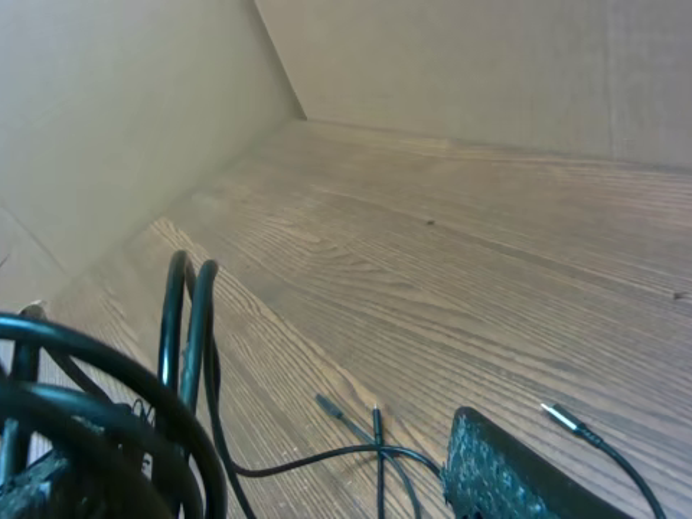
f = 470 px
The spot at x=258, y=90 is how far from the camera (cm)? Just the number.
101.8
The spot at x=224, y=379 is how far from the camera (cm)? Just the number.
51.9
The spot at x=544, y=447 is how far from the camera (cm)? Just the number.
34.3
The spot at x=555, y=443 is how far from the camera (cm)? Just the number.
34.1
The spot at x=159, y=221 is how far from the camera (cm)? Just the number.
94.8
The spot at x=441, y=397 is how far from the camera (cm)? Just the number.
40.2
